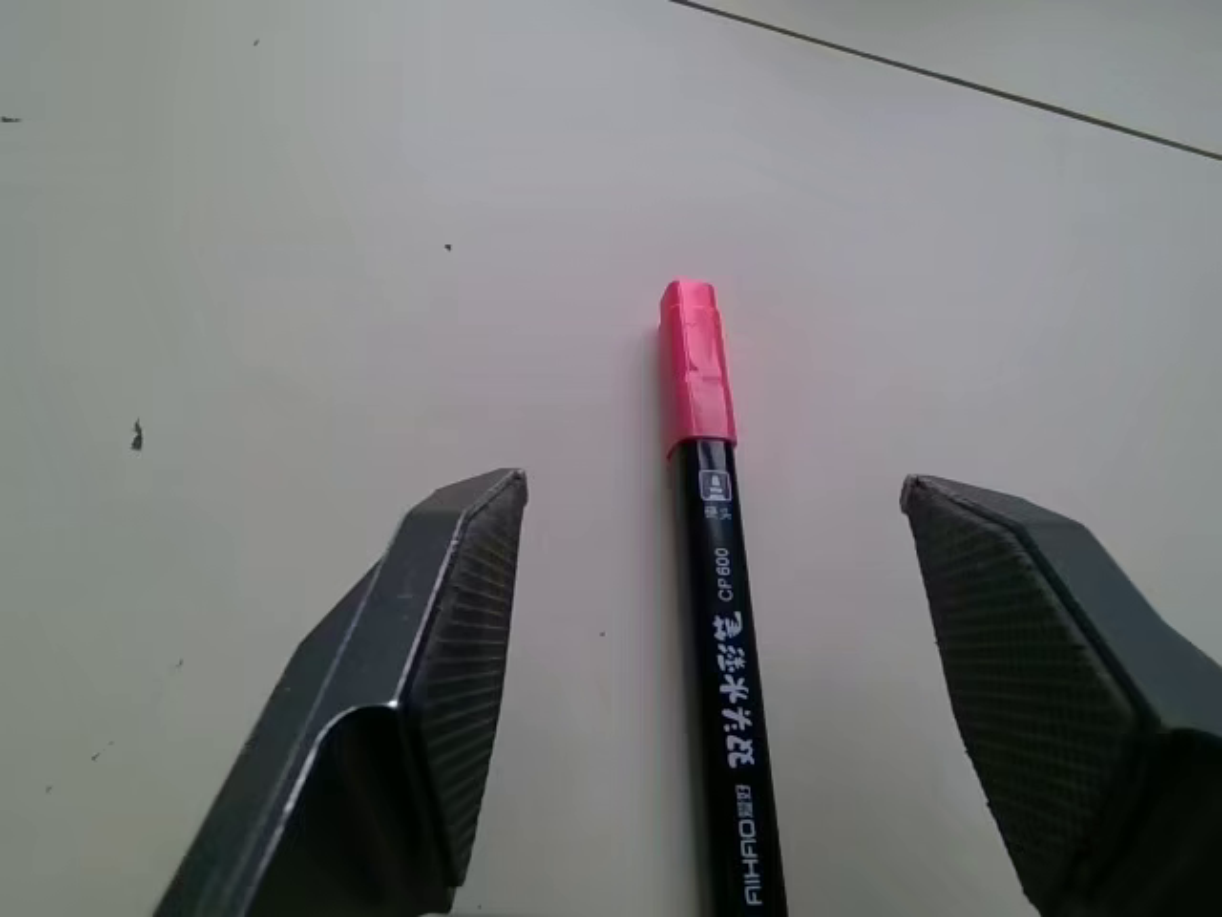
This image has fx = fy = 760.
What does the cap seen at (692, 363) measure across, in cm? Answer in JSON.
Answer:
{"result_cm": 1.3}
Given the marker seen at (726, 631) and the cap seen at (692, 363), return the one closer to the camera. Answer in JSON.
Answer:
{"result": "marker"}
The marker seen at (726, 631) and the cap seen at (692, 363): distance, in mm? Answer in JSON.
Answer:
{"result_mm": 51}
